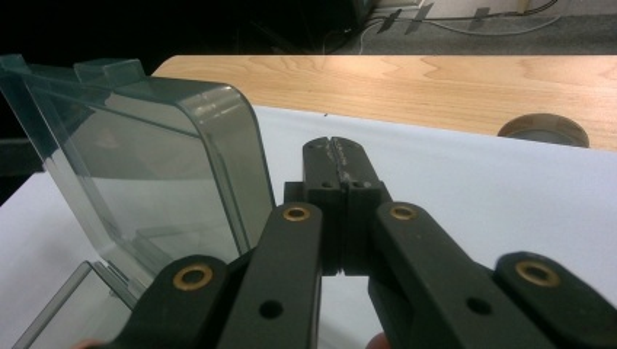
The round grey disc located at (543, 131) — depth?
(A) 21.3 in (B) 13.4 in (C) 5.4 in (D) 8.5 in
D
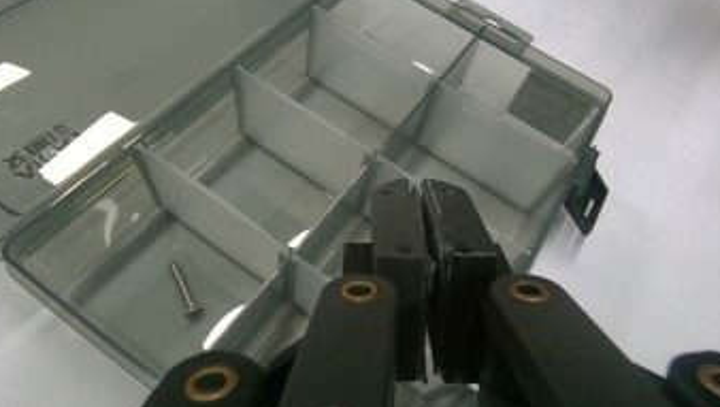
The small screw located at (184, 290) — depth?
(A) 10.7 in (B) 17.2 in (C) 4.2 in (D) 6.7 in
D
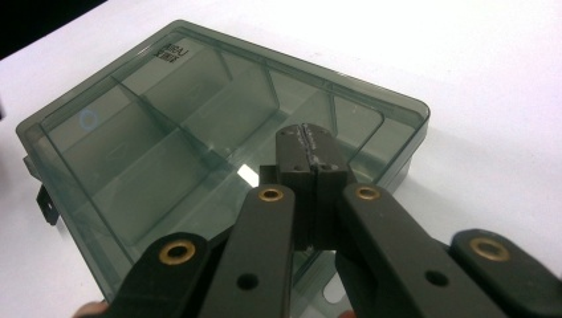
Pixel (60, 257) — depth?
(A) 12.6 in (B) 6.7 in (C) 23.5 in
B
